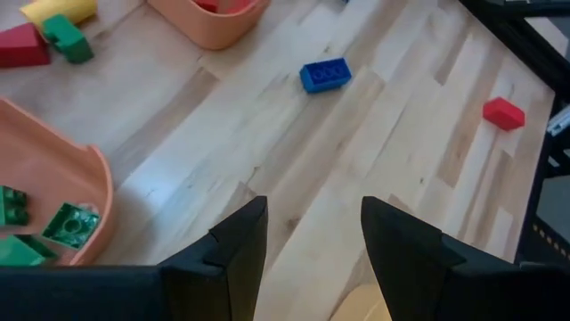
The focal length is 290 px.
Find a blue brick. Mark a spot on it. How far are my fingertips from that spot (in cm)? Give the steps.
Where the fingertips would meet: at (314, 213), depth ~ 11.0 cm
Blue brick: at (325, 75), depth ~ 38.0 cm
Ahead = object depth - fingertip depth = 38.0 - 11.0 = 27.0 cm
Right of the fingertips ~ 4.0 cm
Down from the fingertips ~ -13.4 cm
Total distance = sqrt(ahead**2 + right**2 + down**2) = sqrt(27.0**2 + 4.0**2 + (-13.4)**2) = 30.4 cm
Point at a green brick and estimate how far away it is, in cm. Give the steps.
Location: (64, 36)
Edge pixels: (57, 50), (78, 29)
Span in pixels = sqrt((78 - 57)**2 + (50 - 29)**2) = 30 px
Physical span ~ 2.8 cm
Depth = focal length * physical span / span in pixels = 290 * 2.8 / 30 = 27.1 cm
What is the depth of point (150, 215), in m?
0.29
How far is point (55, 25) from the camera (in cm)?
27.3
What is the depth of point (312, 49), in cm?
40.9
